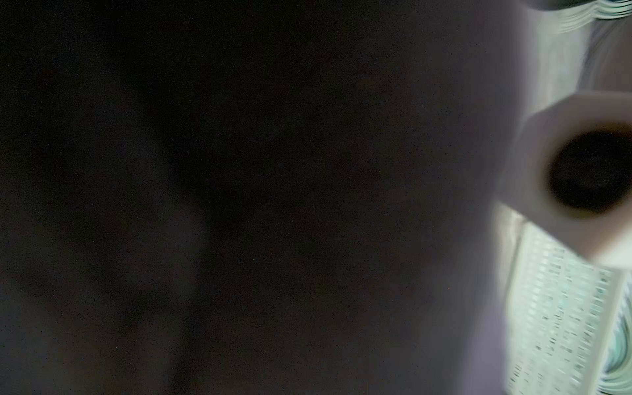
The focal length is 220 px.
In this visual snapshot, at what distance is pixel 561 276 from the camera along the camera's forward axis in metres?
0.299

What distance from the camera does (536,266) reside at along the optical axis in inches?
12.69

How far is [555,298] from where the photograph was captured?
0.299 m

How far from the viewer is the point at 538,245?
0.328 m

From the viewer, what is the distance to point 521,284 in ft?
1.096

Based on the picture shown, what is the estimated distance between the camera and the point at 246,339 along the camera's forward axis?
0.062 meters

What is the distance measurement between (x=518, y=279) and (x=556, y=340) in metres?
0.076

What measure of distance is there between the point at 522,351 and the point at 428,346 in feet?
1.301

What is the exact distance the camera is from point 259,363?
0.198 feet

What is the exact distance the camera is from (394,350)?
6.6 cm

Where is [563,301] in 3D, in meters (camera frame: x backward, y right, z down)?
(-0.294, 0.326, 0.131)

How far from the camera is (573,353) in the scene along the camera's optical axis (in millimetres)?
279

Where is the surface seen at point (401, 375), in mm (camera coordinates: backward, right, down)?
(-64, 24, 48)

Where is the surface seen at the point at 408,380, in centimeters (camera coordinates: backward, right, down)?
(-6.4, 2.6, 5.0)

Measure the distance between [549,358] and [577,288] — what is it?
0.312 feet
